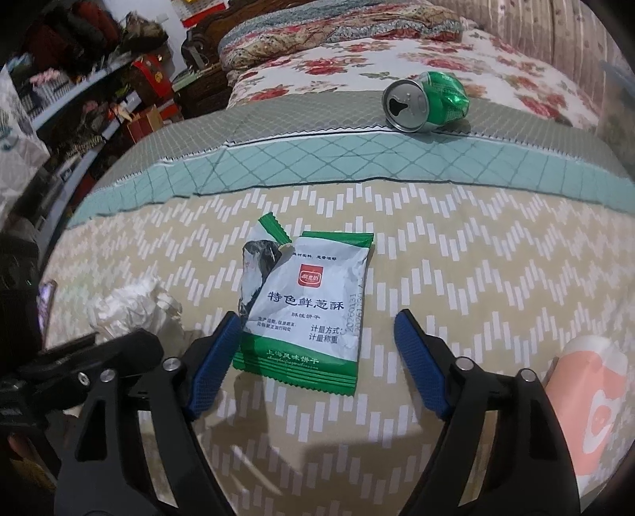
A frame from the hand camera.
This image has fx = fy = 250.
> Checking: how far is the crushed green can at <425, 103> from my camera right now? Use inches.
7.1 inches
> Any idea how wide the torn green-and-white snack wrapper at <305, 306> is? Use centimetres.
6.5 centimetres
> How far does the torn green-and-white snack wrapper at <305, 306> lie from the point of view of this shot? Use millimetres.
126 millimetres
